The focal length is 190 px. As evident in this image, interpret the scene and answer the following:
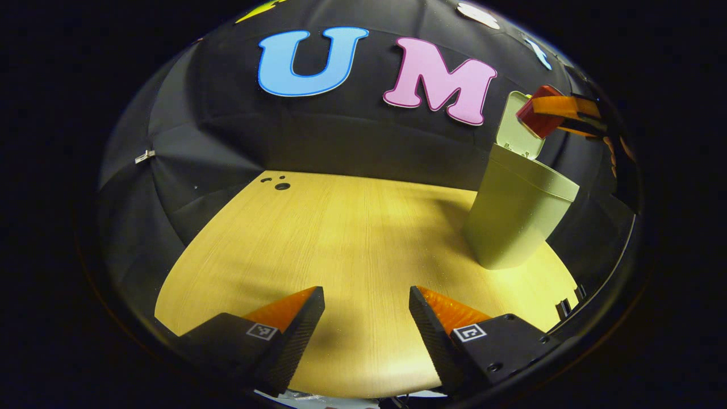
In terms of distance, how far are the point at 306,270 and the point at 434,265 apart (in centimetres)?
26.4

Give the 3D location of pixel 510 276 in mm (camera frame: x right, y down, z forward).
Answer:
(362, 186, 310)

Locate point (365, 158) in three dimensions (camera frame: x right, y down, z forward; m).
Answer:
(0.008, -0.204, 0.609)

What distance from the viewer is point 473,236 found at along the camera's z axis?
1.344 ft

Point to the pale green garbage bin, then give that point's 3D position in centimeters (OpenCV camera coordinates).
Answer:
[514,218], at (29.2, 1.9, 26.3)

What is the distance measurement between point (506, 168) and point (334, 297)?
43.3 centimetres

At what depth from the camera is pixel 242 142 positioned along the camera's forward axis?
51.2 centimetres

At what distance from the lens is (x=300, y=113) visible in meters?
0.471

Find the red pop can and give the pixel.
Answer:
[537,118]

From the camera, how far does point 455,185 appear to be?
2.138 feet

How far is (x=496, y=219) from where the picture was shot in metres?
0.320

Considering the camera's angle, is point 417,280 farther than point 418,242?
No

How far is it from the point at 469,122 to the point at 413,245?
0.477 m

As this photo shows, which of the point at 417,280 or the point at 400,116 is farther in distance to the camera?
the point at 400,116

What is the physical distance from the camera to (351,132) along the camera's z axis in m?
0.532

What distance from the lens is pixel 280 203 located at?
491 millimetres

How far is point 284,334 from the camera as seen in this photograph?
0.071m

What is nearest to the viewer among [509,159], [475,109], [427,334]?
[427,334]

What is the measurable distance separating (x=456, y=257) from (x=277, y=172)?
69.9 cm
